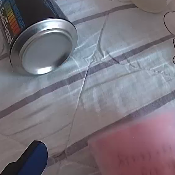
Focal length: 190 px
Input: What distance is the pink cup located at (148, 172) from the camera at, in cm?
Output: Approximately 8.6 cm.
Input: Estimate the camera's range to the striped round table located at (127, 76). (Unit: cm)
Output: Depth: 17.3 cm.
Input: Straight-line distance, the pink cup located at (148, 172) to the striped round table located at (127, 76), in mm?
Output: About 103 mm, straight-line.
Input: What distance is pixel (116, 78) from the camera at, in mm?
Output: Pixel (116, 78) sits about 175 mm away.
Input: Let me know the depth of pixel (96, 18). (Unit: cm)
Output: Depth: 21.6 cm.
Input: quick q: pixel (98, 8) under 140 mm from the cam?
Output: no
